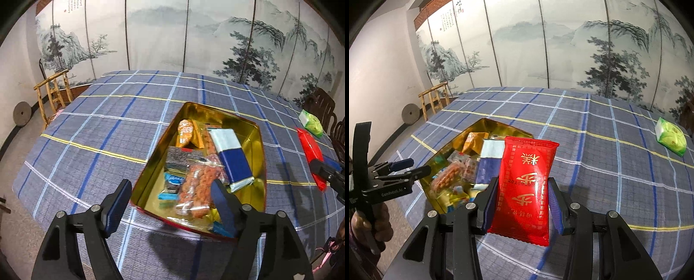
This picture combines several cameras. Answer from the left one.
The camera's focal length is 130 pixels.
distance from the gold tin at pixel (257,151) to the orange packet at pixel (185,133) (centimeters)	14.7
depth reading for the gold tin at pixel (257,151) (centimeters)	21.9
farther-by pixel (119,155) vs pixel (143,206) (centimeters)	6.0
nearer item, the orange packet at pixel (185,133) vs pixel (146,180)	pixel (146,180)
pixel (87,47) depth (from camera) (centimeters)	87.3
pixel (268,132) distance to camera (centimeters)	30.6
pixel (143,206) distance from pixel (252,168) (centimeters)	21.1
